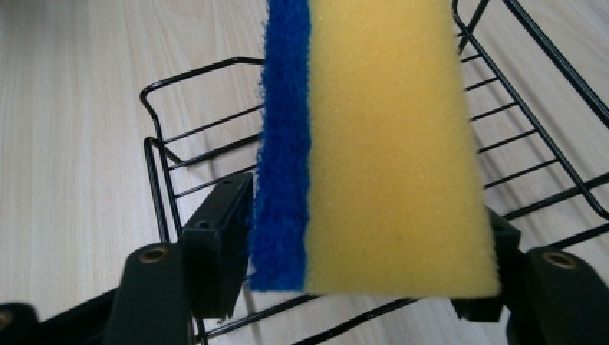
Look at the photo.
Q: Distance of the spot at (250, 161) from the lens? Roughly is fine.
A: Approximately 206 millimeters.
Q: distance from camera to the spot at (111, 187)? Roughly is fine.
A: Approximately 213 millimeters.
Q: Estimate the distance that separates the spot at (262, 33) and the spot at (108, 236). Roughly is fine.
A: Approximately 182 millimeters.
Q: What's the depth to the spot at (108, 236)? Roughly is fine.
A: Approximately 201 millimeters.
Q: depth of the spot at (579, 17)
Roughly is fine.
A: Approximately 215 millimeters.
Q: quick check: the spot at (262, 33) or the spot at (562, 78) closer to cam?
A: The spot at (562, 78).
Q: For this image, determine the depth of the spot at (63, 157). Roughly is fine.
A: Approximately 226 millimeters.
